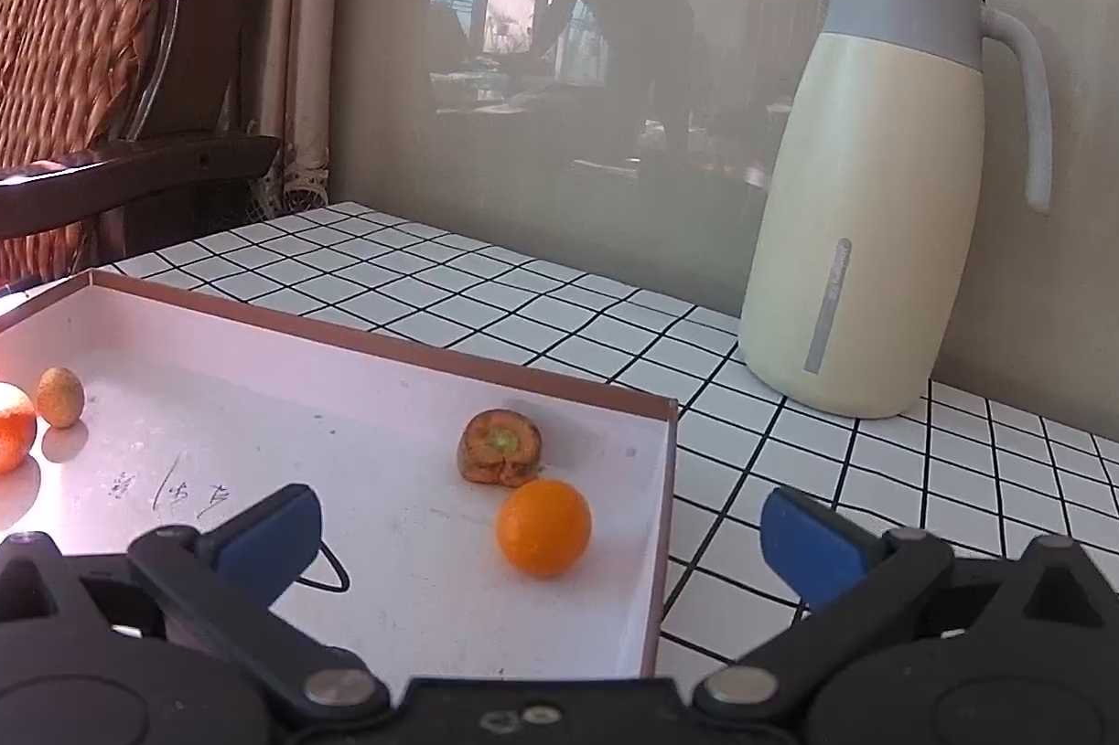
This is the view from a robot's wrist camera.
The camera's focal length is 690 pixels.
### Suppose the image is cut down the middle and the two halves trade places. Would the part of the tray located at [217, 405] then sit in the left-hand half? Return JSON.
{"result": "no"}

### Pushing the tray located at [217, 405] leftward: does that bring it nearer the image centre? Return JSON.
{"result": "no"}

